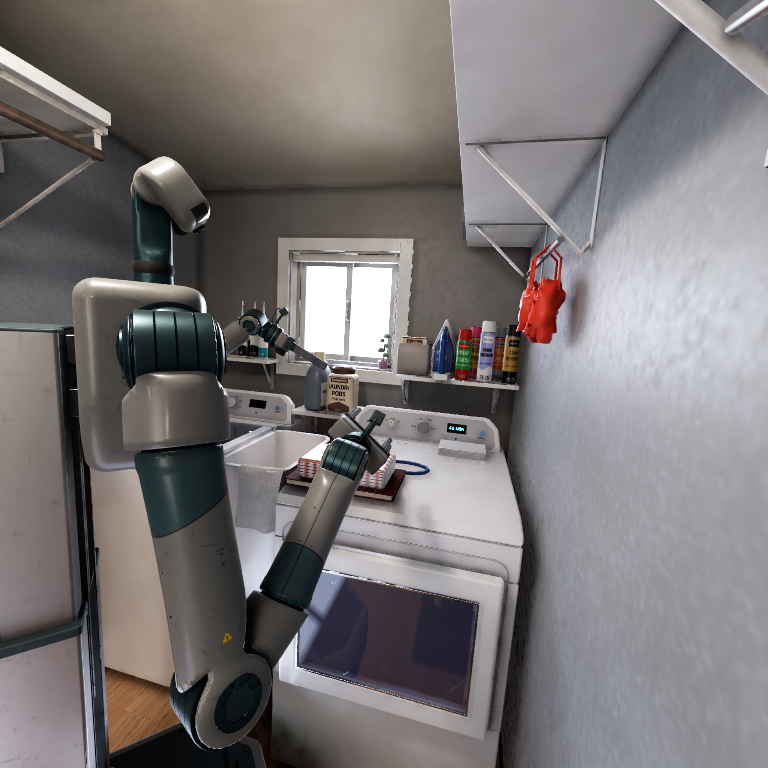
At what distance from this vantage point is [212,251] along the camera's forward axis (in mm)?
2054

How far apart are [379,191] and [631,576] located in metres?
1.812

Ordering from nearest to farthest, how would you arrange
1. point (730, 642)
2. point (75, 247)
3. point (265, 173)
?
1. point (730, 642)
2. point (75, 247)
3. point (265, 173)

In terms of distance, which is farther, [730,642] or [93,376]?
[93,376]

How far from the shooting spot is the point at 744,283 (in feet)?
1.041

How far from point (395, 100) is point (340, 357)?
45.99 inches

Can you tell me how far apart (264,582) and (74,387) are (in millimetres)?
424

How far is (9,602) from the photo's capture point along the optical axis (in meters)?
0.544

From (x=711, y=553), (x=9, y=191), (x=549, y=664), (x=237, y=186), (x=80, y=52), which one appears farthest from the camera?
(x=237, y=186)

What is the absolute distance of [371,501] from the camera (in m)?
1.056

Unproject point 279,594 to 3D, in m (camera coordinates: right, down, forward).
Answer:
(-0.146, 0.294, 0.519)

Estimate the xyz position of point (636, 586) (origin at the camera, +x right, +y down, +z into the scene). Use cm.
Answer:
(30.6, 24.6, 45.1)

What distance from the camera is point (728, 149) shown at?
1.167 feet

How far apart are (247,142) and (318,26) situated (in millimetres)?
686

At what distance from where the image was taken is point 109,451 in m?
0.552

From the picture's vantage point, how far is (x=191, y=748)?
1014mm

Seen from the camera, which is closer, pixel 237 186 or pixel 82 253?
pixel 82 253

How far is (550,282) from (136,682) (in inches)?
80.29

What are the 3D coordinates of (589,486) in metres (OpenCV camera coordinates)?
(0.357, 0.178, 0.646)

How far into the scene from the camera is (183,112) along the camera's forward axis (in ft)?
4.435

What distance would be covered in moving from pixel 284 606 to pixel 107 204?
178.7 centimetres

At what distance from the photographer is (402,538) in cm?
100.1

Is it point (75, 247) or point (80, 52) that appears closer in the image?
point (80, 52)
